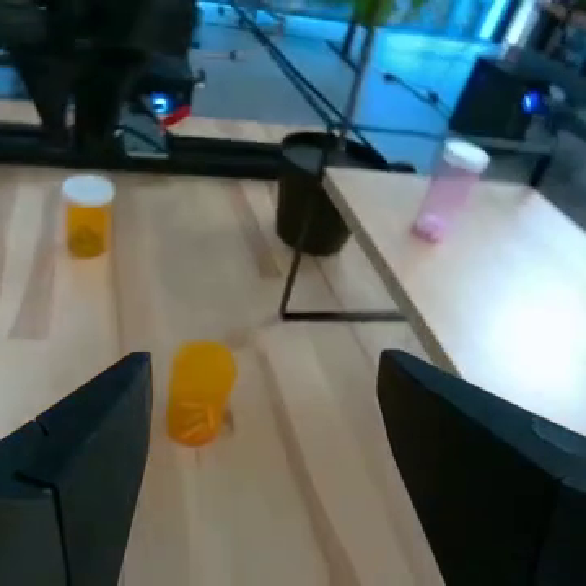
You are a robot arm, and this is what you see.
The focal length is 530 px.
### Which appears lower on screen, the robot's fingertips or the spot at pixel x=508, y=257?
the robot's fingertips

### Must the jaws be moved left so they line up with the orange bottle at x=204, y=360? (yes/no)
yes

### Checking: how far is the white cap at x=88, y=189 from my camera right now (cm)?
approx. 48.1 cm

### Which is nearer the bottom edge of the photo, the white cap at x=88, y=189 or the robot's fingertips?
the robot's fingertips

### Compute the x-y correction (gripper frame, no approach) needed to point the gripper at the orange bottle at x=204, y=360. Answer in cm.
2.6 cm to the left, 10.9 cm down

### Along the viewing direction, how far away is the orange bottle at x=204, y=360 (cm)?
approx. 34.6 cm

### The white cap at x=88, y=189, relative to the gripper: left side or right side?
left

